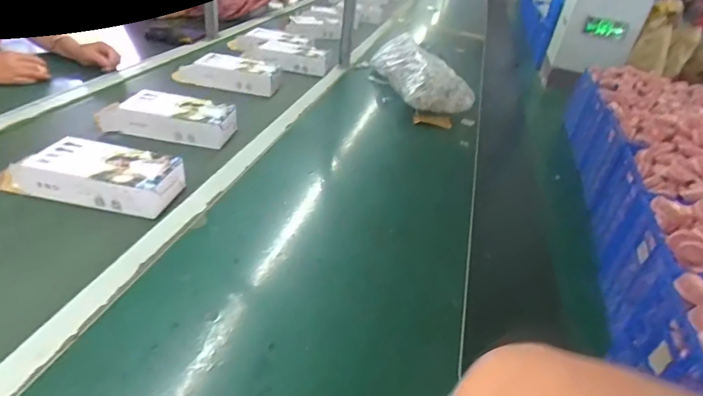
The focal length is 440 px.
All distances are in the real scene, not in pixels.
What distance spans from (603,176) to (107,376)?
2.342m

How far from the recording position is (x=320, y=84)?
1217mm

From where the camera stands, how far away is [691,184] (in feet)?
5.819

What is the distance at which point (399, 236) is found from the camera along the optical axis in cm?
69.4

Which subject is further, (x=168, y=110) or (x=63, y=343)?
(x=168, y=110)

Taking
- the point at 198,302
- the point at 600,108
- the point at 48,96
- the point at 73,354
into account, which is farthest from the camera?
the point at 600,108

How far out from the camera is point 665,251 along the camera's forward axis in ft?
4.617

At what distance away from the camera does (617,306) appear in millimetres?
1672

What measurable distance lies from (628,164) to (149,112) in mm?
1947

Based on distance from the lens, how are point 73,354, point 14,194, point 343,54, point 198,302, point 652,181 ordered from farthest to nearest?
point 652,181
point 343,54
point 14,194
point 198,302
point 73,354

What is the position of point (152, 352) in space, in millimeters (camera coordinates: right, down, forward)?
(-206, 160, 459)

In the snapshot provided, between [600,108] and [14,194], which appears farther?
[600,108]

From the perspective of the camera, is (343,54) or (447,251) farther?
(343,54)

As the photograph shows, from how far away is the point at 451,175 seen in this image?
92.8cm

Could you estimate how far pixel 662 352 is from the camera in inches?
47.04

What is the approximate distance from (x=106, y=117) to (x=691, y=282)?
147.0 cm

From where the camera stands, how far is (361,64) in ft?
4.543

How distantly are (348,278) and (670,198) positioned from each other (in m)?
1.594

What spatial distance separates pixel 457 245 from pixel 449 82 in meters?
0.542

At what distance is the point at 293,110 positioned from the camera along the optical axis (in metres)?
1.065

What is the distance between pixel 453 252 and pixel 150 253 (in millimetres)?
426

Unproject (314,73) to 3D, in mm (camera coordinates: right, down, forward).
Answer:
(-106, -352, 1258)

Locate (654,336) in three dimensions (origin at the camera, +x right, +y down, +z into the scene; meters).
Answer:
(0.827, 0.378, 1.215)
